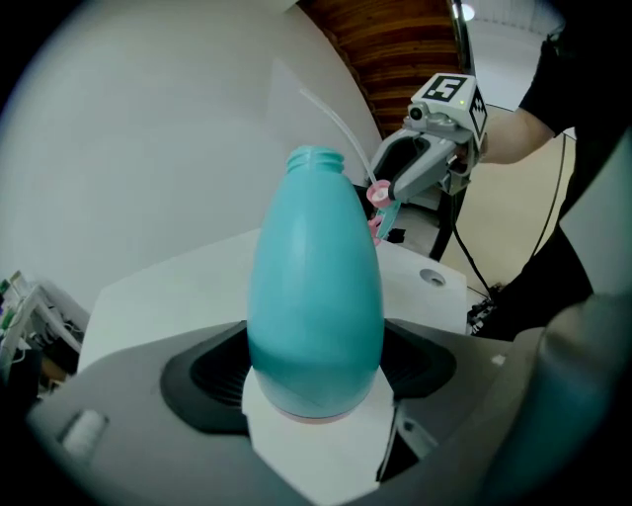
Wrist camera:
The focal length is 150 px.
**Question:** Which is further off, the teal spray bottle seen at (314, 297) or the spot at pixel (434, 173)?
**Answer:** The spot at pixel (434, 173)

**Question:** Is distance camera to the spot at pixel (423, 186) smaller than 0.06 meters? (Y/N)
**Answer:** N

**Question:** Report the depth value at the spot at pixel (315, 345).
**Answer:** Around 0.051 meters

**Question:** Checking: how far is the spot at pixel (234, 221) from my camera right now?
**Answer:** Around 0.989 meters

